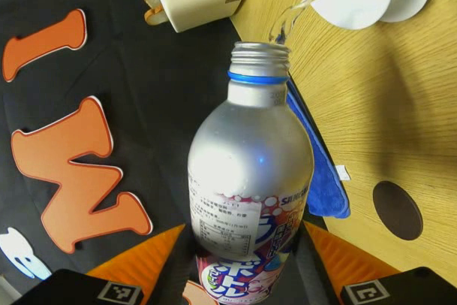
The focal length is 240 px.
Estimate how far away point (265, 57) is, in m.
0.09
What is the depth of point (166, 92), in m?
0.54
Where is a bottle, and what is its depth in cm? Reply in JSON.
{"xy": [251, 152], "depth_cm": 8.8}
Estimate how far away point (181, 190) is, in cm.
51.5
